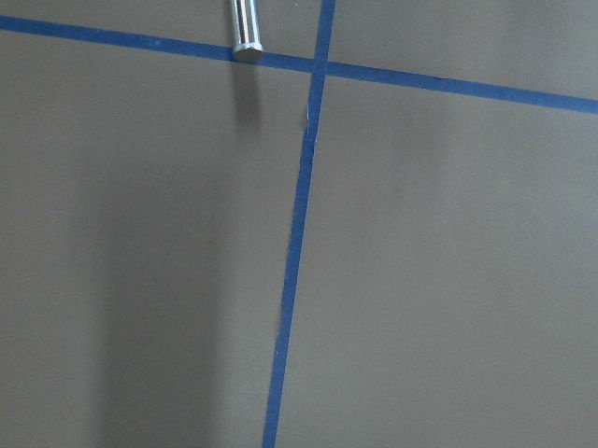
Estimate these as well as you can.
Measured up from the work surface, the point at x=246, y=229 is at 0 mm.
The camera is 323 mm above the work surface.
